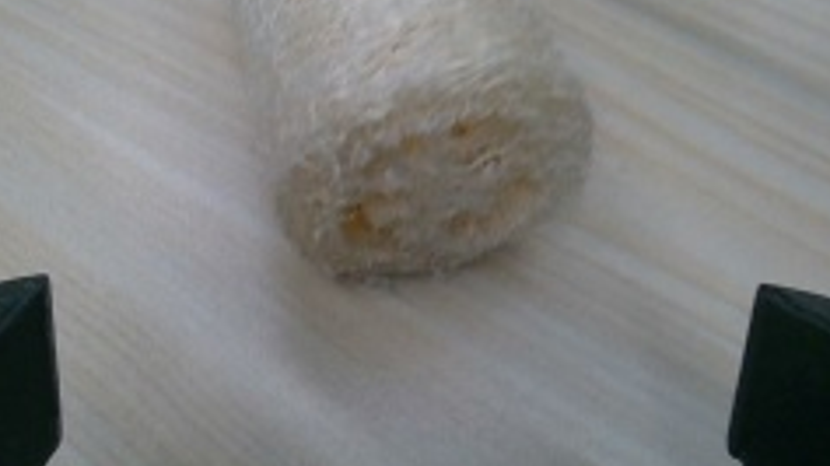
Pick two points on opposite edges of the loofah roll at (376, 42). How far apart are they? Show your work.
Physical size ≈ 4.1 cm
Opposite edges: (251, 71), (531, 8)
Apparent size = √((531 − 251)² + (71 − 8)²) = 287 px
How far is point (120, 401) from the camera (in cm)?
12.3
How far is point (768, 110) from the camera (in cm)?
15.5
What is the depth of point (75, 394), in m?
0.12
